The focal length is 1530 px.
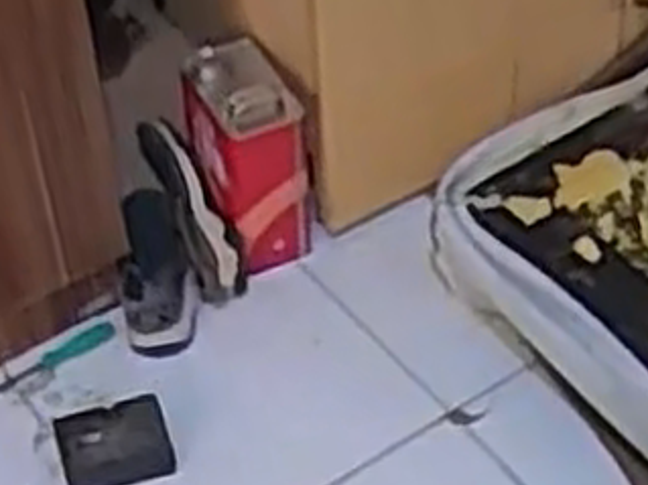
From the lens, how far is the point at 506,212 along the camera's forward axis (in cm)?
172.8

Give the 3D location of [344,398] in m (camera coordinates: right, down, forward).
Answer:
(0.023, 0.180, 1.746)

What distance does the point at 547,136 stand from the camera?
1.830 meters

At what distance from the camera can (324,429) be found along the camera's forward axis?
67.65 inches

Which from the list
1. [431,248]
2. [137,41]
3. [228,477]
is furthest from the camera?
[137,41]

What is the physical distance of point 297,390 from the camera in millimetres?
1753

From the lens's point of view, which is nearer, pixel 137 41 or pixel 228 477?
pixel 228 477

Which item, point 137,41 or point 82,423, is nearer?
point 82,423

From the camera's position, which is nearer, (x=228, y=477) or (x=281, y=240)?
(x=228, y=477)

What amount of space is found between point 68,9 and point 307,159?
0.425 meters

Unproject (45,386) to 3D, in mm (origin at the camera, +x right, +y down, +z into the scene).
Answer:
(-317, 164, 1738)

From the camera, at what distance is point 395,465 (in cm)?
168.2

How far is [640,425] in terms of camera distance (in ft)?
5.375

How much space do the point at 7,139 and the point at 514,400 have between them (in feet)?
2.063

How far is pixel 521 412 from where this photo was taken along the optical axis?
1.716m

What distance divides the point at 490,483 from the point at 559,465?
7.9 cm

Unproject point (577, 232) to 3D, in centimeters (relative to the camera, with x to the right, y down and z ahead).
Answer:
(28.8, -1.1, 173.0)

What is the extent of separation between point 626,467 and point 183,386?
506 mm

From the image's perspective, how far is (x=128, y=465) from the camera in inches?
65.77

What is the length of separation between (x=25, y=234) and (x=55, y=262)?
5.7 centimetres

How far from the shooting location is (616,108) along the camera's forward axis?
1.877 meters

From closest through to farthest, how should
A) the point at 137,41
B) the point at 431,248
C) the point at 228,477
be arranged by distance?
the point at 228,477 → the point at 431,248 → the point at 137,41

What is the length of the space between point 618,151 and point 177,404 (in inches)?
23.77
